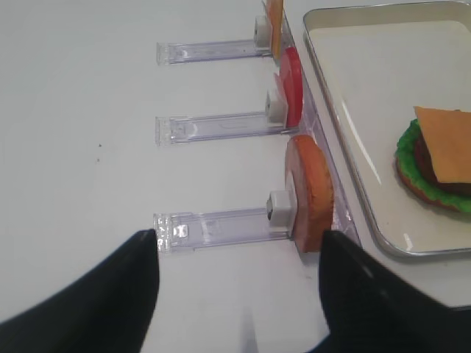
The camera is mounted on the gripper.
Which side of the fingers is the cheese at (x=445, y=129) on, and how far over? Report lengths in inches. right 8
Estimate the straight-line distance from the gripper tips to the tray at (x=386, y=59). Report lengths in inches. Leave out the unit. 17
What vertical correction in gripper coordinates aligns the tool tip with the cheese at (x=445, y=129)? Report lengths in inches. down 1
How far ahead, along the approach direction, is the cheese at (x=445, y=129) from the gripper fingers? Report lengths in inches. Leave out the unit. 9
